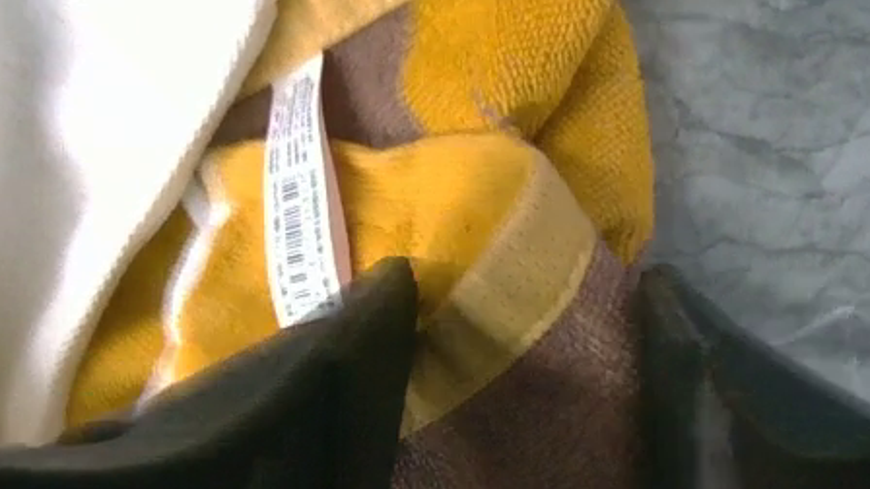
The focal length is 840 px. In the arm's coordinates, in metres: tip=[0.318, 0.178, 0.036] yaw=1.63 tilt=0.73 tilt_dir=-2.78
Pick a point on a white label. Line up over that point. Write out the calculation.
White label: at (300, 247)
Where the gripper would land: (526, 280)
Gap right in the picture: about -0.044 m
Gap up in the picture: about 0.004 m
Picture right, in the arm's axes = (cos(yaw), sin(yaw)) = (cos(1.63), sin(1.63)) = (-0.059, 0.998)
Picture up, in the arm's axes = (-sin(yaw), cos(yaw)) = (-0.998, -0.059)
Move = gap right * picture right + gap up * picture up = -0.044 * (-0.059, 0.998) + 0.004 * (-0.998, -0.059) = (-0.001, -0.044) m
Target = tip + move = (0.318, 0.178) + (-0.001, -0.044) = (0.317, 0.134) m
Length of the move = sqrt((-0.001)^2 + (-0.044)^2) = 0.044 m
Lined up already (within 0.02 m)? 0.044 >= 0.02, so no
